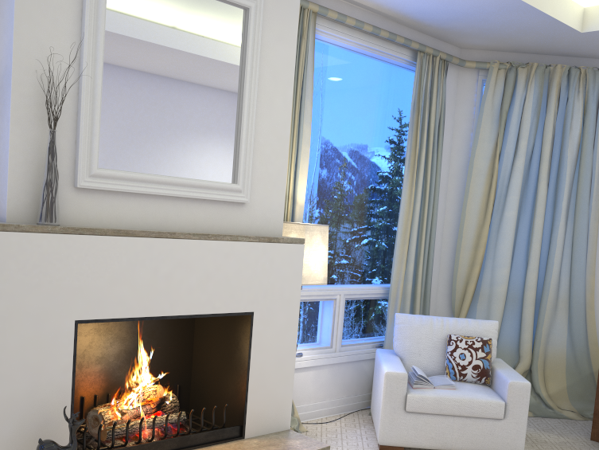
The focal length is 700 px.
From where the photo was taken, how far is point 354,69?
14.6ft

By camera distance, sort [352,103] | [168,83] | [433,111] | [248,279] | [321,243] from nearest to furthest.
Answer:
[168,83]
[248,279]
[321,243]
[352,103]
[433,111]

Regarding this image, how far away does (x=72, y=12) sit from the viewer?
8.94 feet

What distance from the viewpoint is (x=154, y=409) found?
10.6 ft

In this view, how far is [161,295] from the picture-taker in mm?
2930

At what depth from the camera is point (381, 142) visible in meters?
4.66

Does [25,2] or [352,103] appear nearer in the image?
[25,2]

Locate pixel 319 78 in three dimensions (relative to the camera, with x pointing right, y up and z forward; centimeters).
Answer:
(12, 86, 424)

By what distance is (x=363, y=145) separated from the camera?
4.54 meters

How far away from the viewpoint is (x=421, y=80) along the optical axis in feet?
15.3

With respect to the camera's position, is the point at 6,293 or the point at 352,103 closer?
the point at 6,293

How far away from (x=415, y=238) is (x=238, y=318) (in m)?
1.74

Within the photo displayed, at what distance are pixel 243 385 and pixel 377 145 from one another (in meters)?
2.00

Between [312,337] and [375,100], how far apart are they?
1567 millimetres

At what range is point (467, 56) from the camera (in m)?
5.04

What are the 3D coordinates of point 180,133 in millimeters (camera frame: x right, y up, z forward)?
(-506, 386, 3056)

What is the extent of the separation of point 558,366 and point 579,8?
7.84 feet

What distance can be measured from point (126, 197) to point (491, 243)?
9.60 ft

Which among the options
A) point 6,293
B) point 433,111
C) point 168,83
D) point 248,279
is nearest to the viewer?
point 6,293

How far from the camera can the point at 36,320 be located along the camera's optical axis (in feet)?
8.46

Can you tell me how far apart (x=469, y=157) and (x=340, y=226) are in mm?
1230

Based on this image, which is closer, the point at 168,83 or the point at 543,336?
the point at 168,83

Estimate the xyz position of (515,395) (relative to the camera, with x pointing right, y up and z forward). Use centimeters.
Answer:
(116, -92, 370)
